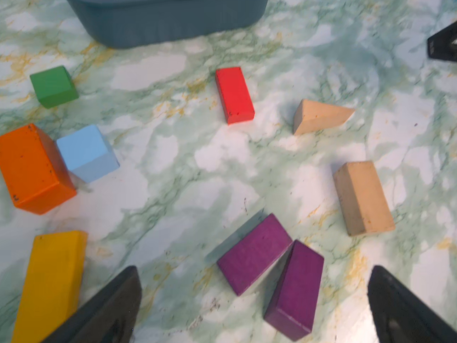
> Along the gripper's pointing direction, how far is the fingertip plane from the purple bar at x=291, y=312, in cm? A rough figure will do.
4 cm.
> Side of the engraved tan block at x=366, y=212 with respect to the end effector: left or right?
Right.
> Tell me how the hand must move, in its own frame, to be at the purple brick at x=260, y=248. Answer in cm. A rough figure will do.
Right: 1 cm, then down: 7 cm, then forward: 7 cm.
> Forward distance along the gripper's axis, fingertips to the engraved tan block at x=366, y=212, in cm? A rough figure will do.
10 cm.
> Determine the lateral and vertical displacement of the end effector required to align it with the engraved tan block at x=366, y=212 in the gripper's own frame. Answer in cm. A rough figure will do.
Right: 10 cm, then down: 5 cm.
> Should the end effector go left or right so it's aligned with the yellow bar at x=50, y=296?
Left.
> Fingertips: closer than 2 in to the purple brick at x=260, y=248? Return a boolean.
False
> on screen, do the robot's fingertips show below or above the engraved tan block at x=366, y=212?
Below.
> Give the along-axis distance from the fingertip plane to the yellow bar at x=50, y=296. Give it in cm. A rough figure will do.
4 cm.
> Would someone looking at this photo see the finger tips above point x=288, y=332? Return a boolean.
True.
